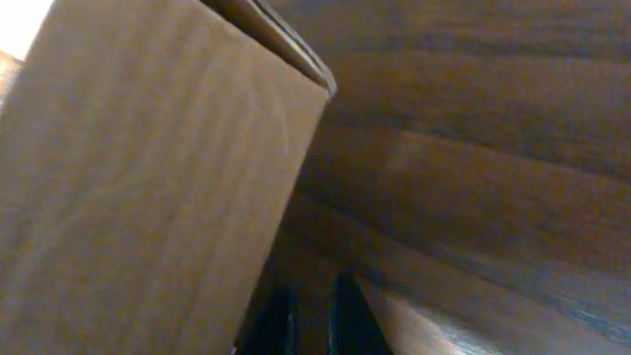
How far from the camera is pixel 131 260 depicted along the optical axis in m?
0.056

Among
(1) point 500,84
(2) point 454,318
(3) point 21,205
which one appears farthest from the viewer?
(2) point 454,318

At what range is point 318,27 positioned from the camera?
0.089 m

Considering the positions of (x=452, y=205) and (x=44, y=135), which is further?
(x=452, y=205)

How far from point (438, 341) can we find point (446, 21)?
65 mm

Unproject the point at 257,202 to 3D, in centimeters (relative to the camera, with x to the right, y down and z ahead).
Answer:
(-0.9, 0.4, 6.9)

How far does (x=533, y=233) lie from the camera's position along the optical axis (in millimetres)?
71

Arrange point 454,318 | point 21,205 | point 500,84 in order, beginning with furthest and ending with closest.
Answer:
point 454,318 > point 500,84 > point 21,205

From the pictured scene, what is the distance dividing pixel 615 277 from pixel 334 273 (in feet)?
0.205

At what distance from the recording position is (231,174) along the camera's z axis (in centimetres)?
6.4

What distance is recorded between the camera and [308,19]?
9.1 centimetres

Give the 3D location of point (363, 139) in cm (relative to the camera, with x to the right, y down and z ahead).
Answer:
(1.0, -0.8, 9.1)

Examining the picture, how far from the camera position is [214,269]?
0.215ft

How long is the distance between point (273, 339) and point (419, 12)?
0.059 meters

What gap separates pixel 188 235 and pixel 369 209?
0.046 m

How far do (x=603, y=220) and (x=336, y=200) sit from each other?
0.177 feet

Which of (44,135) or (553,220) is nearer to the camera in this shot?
(44,135)

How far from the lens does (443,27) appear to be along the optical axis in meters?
0.071

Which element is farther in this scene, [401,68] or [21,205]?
[401,68]

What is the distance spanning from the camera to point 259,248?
2.80 inches

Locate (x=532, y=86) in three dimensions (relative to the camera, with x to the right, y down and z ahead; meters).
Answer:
(0.032, -0.013, 0.064)

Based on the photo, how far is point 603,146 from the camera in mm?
60

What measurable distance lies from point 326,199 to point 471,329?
0.136 ft
